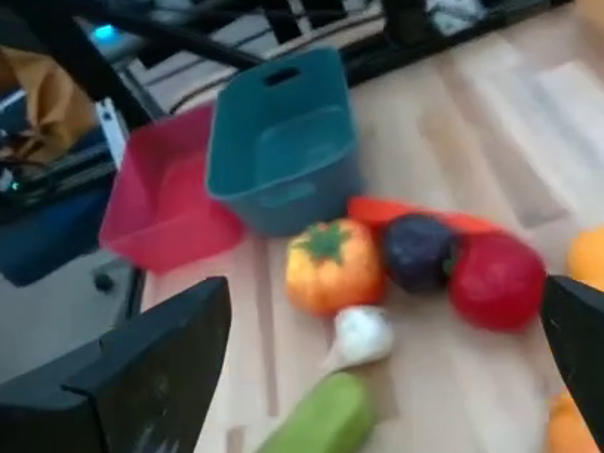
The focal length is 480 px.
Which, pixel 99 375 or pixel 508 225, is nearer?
pixel 99 375

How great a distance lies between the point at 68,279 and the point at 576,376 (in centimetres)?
224.8

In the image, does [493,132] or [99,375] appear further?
[493,132]

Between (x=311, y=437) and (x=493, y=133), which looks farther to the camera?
(x=493, y=133)

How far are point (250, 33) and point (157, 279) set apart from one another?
514mm

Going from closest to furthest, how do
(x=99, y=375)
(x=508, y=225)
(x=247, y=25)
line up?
(x=99, y=375), (x=508, y=225), (x=247, y=25)

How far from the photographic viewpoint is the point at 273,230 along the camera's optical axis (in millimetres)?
467

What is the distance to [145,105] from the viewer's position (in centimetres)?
62.2

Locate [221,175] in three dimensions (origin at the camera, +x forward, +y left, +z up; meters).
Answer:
(0.484, 0.079, 0.051)

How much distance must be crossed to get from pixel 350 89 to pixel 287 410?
39.7cm

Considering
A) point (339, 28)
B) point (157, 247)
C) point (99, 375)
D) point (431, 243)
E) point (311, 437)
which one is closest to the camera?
point (99, 375)

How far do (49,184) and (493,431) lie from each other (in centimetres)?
66.5

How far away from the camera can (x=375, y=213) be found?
40.0 centimetres

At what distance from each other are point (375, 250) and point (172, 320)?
0.960 ft

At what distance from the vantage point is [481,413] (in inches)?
12.01

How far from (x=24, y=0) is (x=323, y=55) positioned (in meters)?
0.31

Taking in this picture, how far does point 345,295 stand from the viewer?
35.5 cm

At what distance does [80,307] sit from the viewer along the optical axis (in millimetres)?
1939

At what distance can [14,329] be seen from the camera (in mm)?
2020

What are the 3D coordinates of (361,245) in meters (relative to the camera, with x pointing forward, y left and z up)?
(0.362, -0.046, -0.014)

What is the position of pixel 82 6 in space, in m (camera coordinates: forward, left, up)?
(0.522, 0.232, 0.233)

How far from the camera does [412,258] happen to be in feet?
1.10

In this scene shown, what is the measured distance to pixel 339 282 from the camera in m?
0.35
